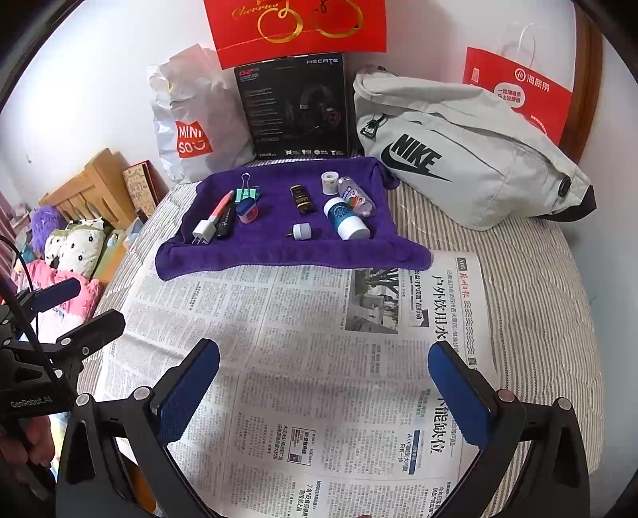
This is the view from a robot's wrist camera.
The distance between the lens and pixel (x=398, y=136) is 35 cm.
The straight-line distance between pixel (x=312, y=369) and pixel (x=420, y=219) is 27 cm.
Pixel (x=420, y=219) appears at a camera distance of 36 cm.
